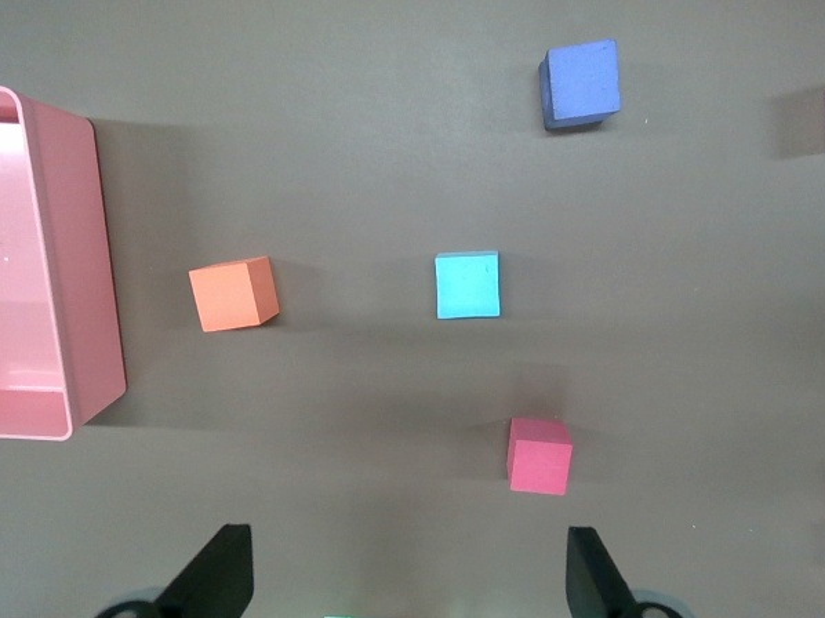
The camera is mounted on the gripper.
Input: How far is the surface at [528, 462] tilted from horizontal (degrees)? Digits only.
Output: 1
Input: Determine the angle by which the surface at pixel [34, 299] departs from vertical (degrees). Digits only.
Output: 90
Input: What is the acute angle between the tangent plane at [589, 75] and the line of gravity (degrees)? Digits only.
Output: 87
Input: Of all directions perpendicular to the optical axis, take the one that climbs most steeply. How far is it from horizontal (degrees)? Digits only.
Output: 14
